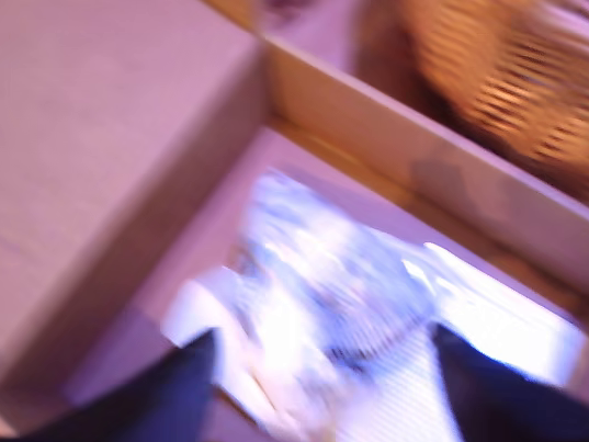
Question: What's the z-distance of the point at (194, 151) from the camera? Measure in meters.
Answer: 0.237 meters

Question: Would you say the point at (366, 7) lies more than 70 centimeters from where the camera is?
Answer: no

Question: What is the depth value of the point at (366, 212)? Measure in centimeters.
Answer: 26.6 centimeters

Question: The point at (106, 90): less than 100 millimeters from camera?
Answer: no

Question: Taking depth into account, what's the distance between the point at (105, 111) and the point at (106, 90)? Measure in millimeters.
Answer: 10 millimeters

